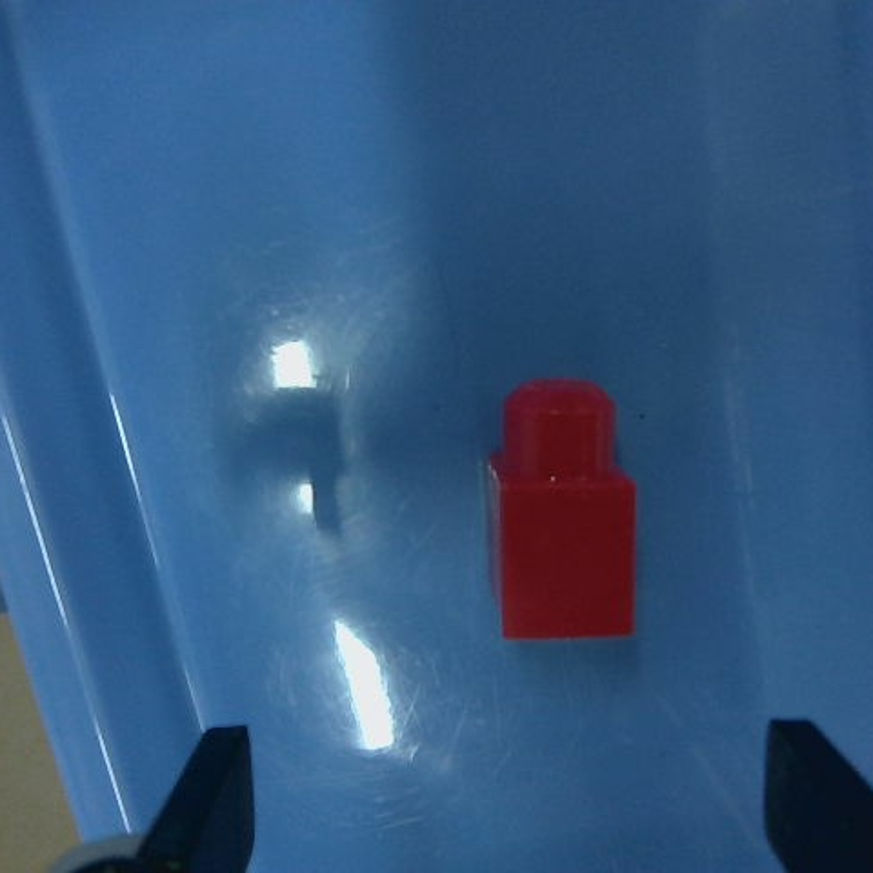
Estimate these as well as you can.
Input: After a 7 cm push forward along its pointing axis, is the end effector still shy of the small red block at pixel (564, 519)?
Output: no
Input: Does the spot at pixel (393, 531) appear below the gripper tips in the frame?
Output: No.
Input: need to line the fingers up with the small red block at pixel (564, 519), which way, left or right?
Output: The small red block at pixel (564, 519)? right.
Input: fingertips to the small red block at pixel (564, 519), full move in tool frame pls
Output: It's 1.6 cm to the right, 3.5 cm up and 3.7 cm forward in the gripper's frame.
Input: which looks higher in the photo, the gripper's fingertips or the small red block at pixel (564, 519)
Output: In the photo, the small red block at pixel (564, 519) appears higher than the gripper's fingertips.
